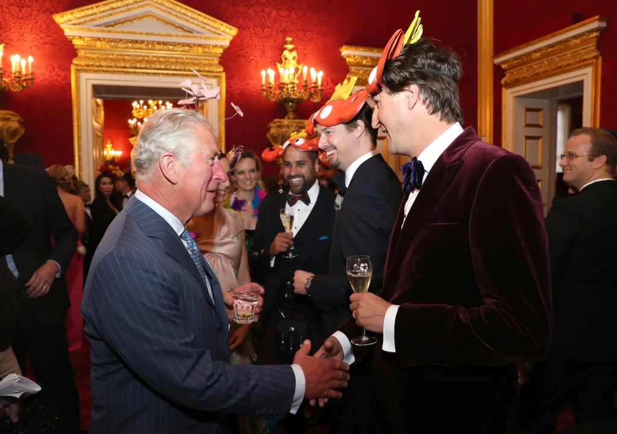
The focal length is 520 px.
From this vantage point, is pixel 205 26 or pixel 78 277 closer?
pixel 78 277

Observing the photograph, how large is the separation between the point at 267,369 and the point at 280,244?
170 centimetres

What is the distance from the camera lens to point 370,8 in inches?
320

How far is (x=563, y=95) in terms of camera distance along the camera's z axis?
26.1ft

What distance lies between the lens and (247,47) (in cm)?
758

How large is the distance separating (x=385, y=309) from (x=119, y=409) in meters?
0.77

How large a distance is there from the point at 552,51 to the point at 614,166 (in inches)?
197

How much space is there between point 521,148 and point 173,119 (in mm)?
7663

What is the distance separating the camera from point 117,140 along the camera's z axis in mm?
16750

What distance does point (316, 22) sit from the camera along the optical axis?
25.9 feet

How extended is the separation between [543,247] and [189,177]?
0.96 m

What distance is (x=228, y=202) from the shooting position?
4562mm

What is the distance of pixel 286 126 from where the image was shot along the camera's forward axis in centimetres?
757

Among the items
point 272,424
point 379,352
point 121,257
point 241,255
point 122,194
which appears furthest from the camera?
point 122,194

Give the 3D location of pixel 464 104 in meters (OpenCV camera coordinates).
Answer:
(2.65, -1.91, 8.76)

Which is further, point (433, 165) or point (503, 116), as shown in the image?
point (503, 116)

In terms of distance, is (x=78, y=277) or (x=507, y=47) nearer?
(x=78, y=277)

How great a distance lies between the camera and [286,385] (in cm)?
145

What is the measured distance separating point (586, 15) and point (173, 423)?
296 inches

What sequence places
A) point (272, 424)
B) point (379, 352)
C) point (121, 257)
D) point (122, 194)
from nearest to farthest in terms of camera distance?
point (121, 257)
point (379, 352)
point (272, 424)
point (122, 194)

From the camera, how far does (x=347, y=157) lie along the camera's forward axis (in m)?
2.57

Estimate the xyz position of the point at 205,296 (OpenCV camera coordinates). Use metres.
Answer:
(-0.30, 0.23, 1.48)

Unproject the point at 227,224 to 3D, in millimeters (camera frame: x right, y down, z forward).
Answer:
(-511, 46, 3250)
